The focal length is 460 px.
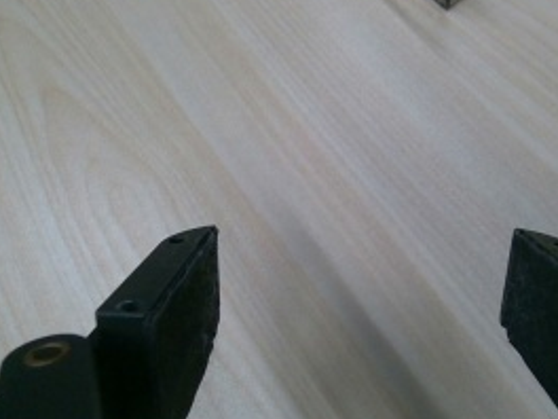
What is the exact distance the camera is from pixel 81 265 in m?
0.16

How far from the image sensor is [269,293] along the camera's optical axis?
14.2 centimetres

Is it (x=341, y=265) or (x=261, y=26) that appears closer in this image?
(x=341, y=265)

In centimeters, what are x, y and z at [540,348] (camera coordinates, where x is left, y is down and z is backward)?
(-5.0, 2.6, -8.3)

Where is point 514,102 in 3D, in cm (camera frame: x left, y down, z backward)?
(-7.8, -3.5, -14.6)

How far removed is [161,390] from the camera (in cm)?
7.0

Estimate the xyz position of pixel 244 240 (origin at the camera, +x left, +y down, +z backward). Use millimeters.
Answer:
(11, 10, -149)

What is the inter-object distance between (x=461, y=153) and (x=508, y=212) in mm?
24

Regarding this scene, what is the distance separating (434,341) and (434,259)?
0.080 ft

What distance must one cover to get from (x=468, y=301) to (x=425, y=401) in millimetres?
31

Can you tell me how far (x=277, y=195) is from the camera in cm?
15.1

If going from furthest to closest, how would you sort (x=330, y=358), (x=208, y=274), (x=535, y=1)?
1. (x=535, y=1)
2. (x=330, y=358)
3. (x=208, y=274)

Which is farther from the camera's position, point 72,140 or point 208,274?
point 72,140

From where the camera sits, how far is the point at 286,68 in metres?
0.17

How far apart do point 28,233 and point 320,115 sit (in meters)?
0.11

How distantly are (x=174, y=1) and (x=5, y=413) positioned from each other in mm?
166

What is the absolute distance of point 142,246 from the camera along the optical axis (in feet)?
0.51

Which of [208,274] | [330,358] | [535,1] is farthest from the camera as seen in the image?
[535,1]

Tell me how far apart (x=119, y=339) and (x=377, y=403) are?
3.39 inches

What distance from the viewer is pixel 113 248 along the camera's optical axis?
0.513ft

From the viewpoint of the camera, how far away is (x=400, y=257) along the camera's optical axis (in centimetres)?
13.8

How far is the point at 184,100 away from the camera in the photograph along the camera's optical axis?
169 mm
